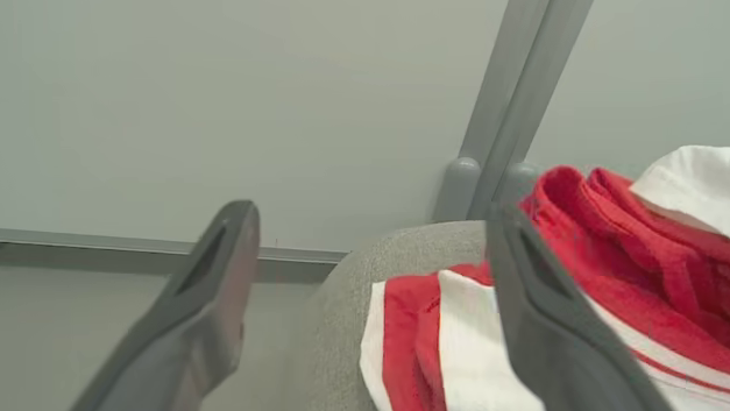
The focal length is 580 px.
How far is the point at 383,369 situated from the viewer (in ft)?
0.869

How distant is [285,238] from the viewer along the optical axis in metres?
0.690

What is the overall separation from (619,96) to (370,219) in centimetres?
30.7

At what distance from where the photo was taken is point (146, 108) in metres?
0.566

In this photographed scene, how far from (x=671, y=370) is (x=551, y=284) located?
0.515 ft

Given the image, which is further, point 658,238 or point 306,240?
point 306,240

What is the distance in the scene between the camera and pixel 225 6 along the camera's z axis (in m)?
0.510

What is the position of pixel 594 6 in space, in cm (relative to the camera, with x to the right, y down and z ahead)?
(22.3, -19.3, 54.7)

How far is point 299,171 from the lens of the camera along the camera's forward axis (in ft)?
2.074

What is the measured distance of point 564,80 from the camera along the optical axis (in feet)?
1.946

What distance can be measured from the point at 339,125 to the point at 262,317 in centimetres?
26.8

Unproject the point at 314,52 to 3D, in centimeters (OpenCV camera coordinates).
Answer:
(-4.8, -14.9, 54.8)

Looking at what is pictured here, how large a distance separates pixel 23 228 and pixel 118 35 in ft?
0.906

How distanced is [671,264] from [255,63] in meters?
0.425

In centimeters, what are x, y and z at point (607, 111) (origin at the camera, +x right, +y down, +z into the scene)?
(26.4, -10.3, 62.2)

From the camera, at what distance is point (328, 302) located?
0.356 m

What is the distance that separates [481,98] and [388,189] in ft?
0.483

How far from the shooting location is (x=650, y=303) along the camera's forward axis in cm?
23.4

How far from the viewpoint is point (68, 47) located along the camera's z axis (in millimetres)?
517

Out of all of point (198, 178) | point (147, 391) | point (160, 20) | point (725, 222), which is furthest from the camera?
point (198, 178)

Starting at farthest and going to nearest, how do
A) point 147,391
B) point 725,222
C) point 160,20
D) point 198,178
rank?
point 198,178 > point 160,20 > point 725,222 > point 147,391

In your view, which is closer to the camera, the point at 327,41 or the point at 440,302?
the point at 440,302

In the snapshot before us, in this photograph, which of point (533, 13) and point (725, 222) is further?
point (533, 13)
